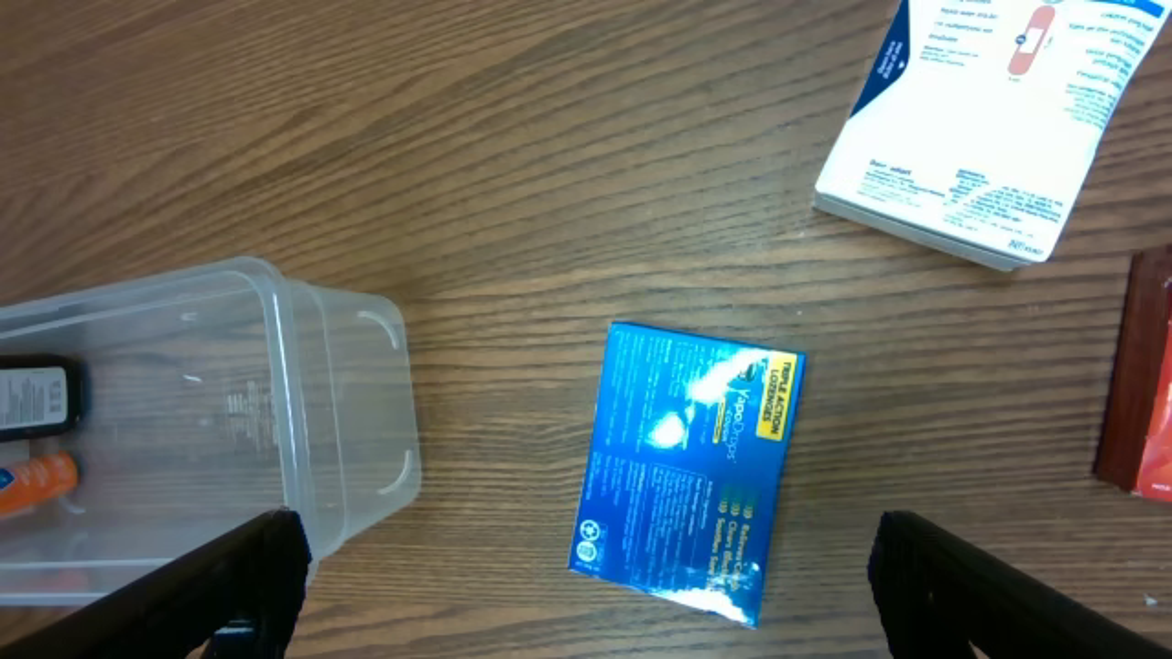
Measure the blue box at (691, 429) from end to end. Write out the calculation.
True span ≈ 10.9 cm
Opposite edges: (661, 595), (708, 339)
Apparent span = √((708 - 661)² + (595 - 339)²) = 260 px
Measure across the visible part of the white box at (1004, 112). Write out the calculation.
True span ≈ 7.7 cm
Opposite edges: (879, 54), (1093, 154)
Apparent span = √((1093 - 879)² + (154 - 54)²) = 236 px
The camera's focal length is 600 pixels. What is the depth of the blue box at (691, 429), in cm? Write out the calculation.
Depth = focal length × true span / apparent span = 600 × 10.9 / 260 = 25.2 cm
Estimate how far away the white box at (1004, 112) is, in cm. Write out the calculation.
Depth = focal length × true span / apparent span = 600 × 7.7 / 236 = 19.6 cm
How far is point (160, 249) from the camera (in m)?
0.377
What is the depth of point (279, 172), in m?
0.348
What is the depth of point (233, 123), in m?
0.359
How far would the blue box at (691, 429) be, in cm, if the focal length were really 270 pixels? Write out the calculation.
Depth = focal length × true span / apparent span = 270 × 10.9 / 260 = 11.3 cm
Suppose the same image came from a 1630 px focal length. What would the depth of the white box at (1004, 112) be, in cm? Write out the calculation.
Depth = focal length × true span / apparent span = 1630 × 7.7 / 236 = 53.2 cm
